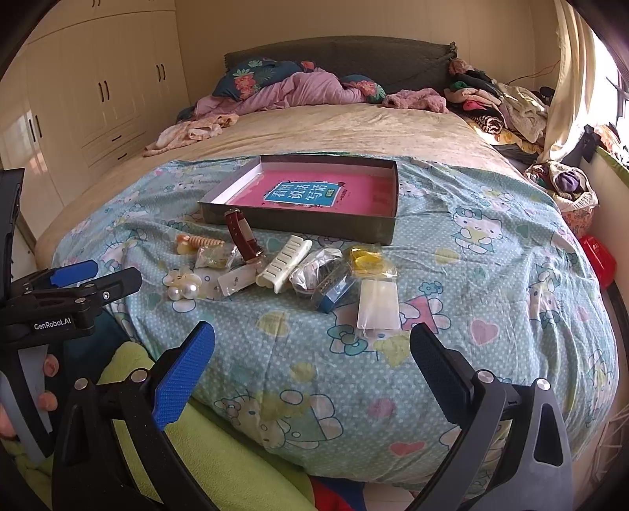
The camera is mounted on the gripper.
Give the 3D distance separating the spot at x=398, y=328 and the spot at x=160, y=335. Measure in cm.
Answer:
Just about 26.4 cm.
how far away is the spot at x=162, y=372 from the camera in this shot
Measure in cm.
Answer:
Its depth is about 6.7 cm.
How far is the spot at x=365, y=225 from me, looking through this camera? Measure in cm.
Answer:
Depth: 29.4 cm.
Give the 3D distance separating the spot at x=365, y=225 and the spot at x=162, y=372. Measure in cm.
Answer:
They're about 26.9 cm apart.
Check which of the spot at x=160, y=335 and the spot at x=476, y=107 is farther from the camera.
Answer:
The spot at x=476, y=107 is more distant.
How far does the camera sit from the spot at x=310, y=329? Measure in cm.
Answer:
It's about 22.9 cm away.
How far is the spot at x=304, y=55 from where the picture was taken? Measure in cm.
Answer:
The camera is 158.7 cm from the spot at x=304, y=55.
Q: distance between the spot at x=310, y=329 and the spot at x=304, y=55? Measure in cm.
Answer:
My estimate is 231.4 cm.
